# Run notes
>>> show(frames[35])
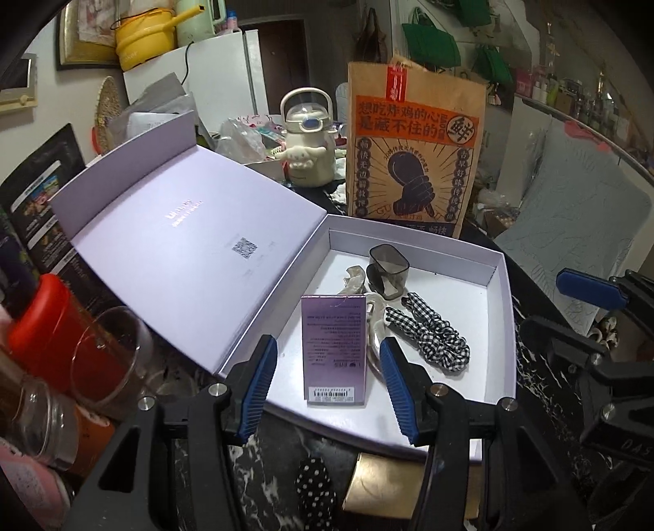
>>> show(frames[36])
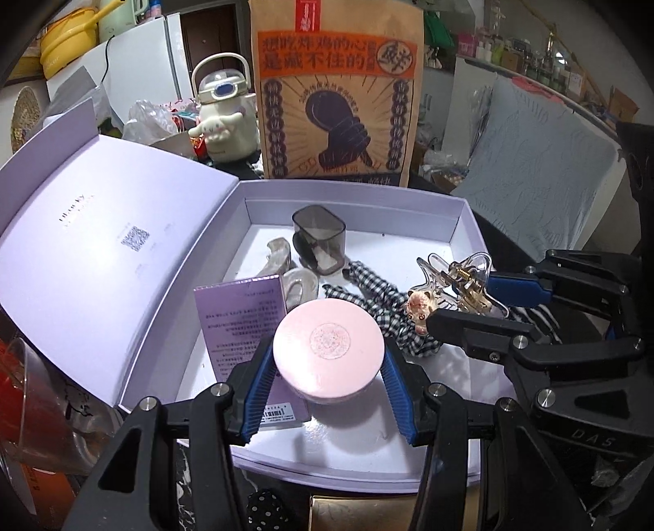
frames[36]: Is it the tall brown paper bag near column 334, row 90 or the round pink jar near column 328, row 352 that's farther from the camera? the tall brown paper bag
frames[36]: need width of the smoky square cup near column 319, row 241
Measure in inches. 1.7 in
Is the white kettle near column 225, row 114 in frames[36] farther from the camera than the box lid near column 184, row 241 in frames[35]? yep
